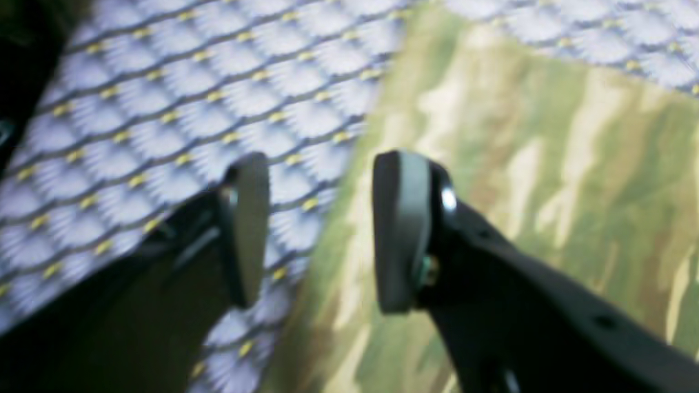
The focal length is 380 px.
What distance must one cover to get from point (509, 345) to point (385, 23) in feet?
0.69

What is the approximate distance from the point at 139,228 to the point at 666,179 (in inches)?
11.48

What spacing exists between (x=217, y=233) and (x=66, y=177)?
0.594 ft

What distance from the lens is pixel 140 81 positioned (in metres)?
0.22

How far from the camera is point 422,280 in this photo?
0.09 m

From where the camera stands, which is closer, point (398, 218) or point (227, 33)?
point (398, 218)

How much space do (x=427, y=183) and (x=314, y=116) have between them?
0.14 m

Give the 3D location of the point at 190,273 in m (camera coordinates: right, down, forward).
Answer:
(-0.034, 0.017, 0.079)

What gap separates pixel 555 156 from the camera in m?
0.21

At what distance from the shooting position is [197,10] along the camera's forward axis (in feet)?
0.76

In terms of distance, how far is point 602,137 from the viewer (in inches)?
8.59

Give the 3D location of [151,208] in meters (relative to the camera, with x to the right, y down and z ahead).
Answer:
(-0.112, 0.007, 0.205)

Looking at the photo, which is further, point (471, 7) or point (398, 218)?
point (471, 7)

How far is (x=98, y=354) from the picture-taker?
53 mm

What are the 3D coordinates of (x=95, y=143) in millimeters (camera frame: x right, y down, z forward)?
(-150, -31, 212)

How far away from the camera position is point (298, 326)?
19.4cm

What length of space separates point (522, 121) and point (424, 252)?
16.0cm

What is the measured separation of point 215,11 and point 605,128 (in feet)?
0.79

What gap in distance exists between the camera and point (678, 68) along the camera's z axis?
230 mm

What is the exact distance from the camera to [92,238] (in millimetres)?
200
